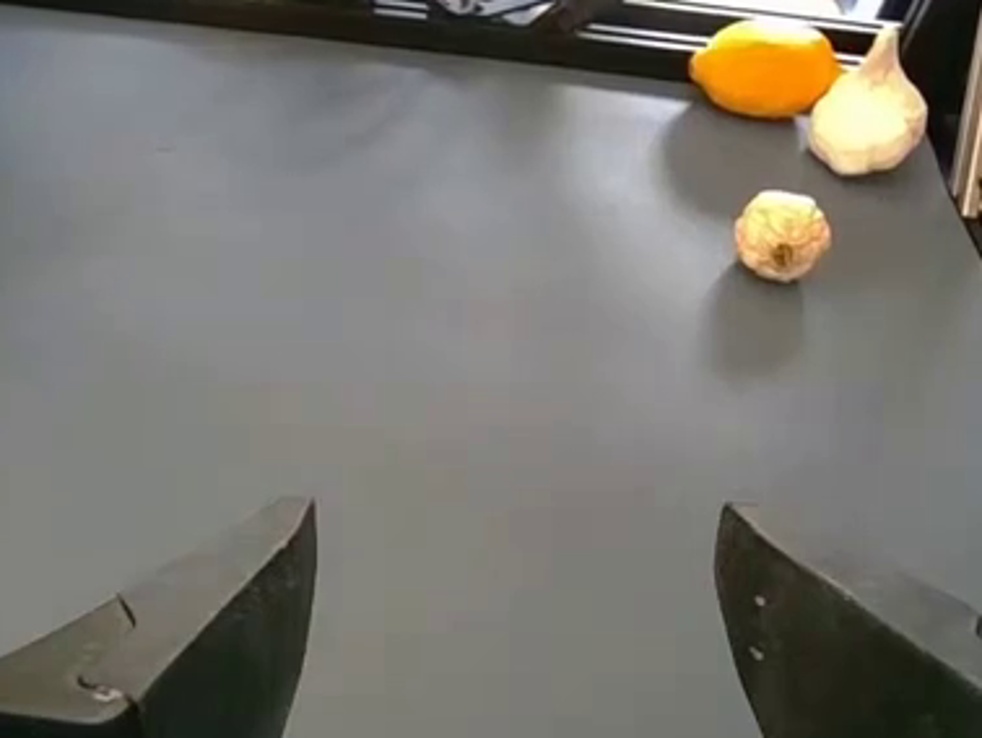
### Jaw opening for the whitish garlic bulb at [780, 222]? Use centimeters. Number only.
4

